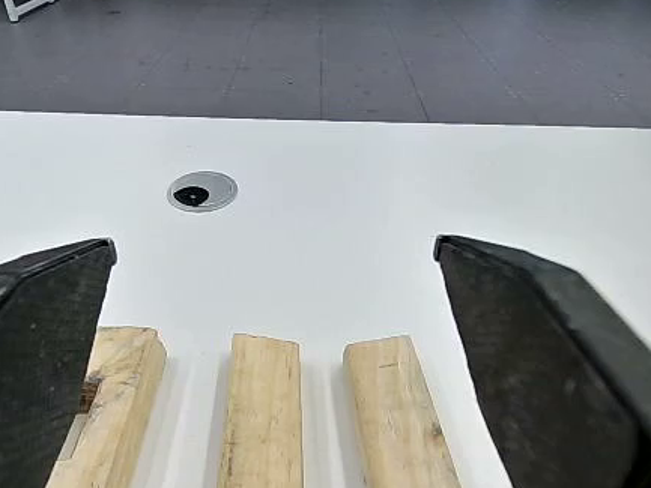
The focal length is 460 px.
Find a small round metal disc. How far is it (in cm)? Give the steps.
Position in the image: (200, 192)
Edges: (169, 192), (236, 192)
Size in the image = 236 - 169 = 67 px
Actual size: about 5.7 cm
Depth = focal length * actual size / size in the image = 460 * 5.7 / 67 = 39.1 cm
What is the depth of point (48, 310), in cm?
7.5
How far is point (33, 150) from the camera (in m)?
0.44
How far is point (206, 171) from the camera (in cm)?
40.4
